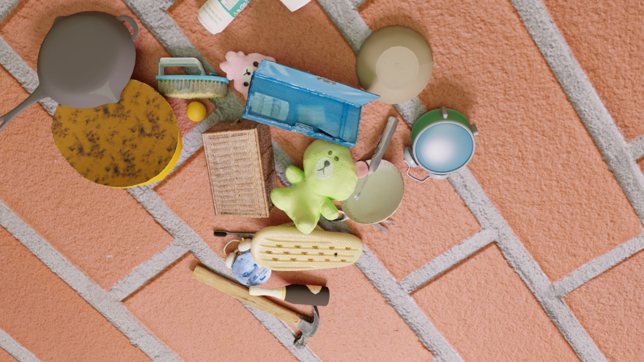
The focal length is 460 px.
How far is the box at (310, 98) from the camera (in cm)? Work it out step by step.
Opposite edges: (249, 87), (360, 119)
Actual span ~ 21.4 cm
Span in pixels = sqrt((360 - 249)**2 + (119 - 87)**2) = 116 px
Distance = focal length * actual span / span in pixels = 460 * 21.4 / 116 = 84.9 cm
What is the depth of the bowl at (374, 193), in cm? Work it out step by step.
Opposite edges: (350, 219), (399, 170)
Actual span ~ 14.5 cm
Span in pixels = sqrt((399 - 350)**2 + (219 - 170)**2) = 69 px
Distance = focal length * actual span / span in pixels = 460 * 14.5 / 69 = 96.7 cm
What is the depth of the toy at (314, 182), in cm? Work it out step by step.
Opposite edges: (349, 149), (290, 217)
Actual span ~ 18.5 cm
Span in pixels = sqrt((349 - 290)**2 + (217 - 149)**2) = 90 px
Distance = focal length * actual span / span in pixels = 460 * 18.5 / 90 = 94.6 cm
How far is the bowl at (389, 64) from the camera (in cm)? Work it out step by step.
Opposite edges: (395, 25), (395, 103)
Actual span ~ 15.2 cm
Span in pixels = 103 - 25 = 78 px
Distance = focal length * actual span / span in pixels = 460 * 15.2 / 78 = 89.6 cm
